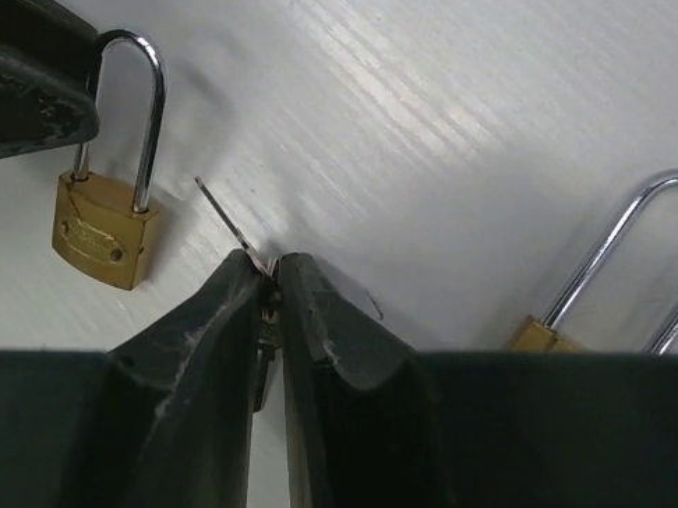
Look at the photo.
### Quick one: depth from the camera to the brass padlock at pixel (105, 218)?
about 15.7 centimeters

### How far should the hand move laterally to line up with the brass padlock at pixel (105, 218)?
4.7 centimeters to the left

